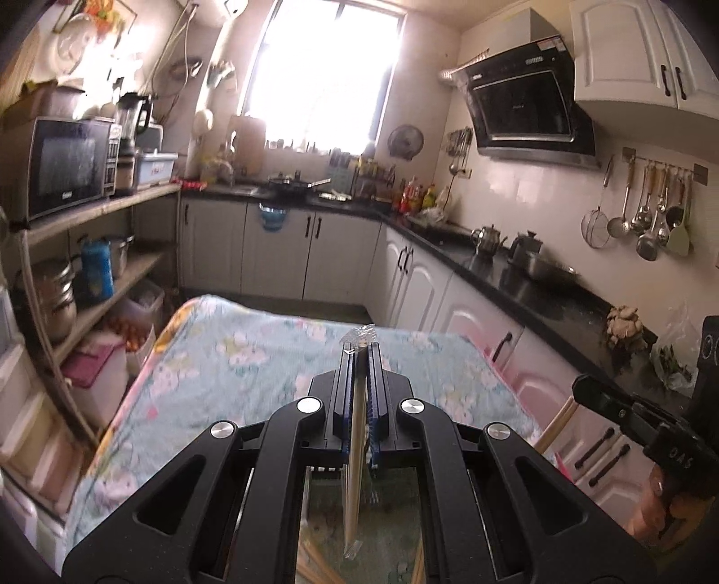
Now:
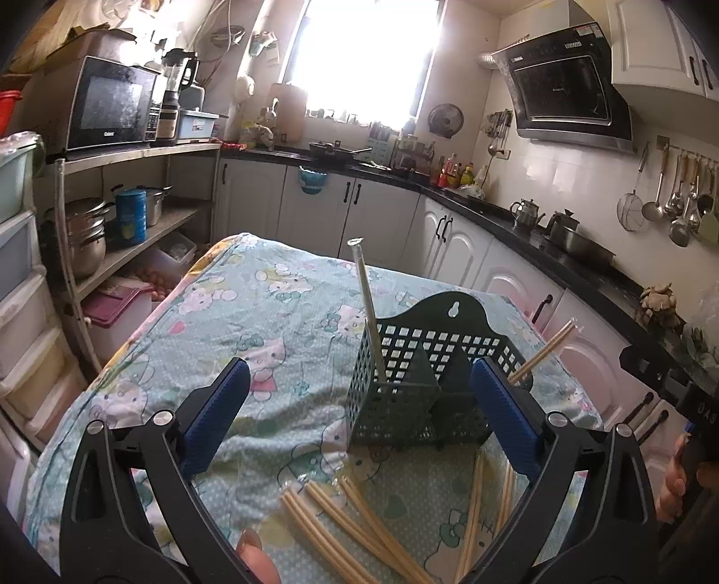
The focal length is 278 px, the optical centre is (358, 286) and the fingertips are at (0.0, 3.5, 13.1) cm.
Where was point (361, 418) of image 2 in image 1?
[316, 491]
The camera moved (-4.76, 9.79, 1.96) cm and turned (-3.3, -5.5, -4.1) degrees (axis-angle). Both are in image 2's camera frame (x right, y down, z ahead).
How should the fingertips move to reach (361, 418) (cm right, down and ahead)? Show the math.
In image 1: (316, 491)
Lens distortion: too large to triangulate
Depth ≈ 23.2 cm
Right of the camera ≈ 0.2 cm
Down from the camera ≈ 12.0 cm
Offset = (right, down, depth) - fingertips = (0.2, 12.0, 23.2) - (0.0, 3.5, 13.1) = (0.2, 8.5, 10.1) cm
Between the fingers? no
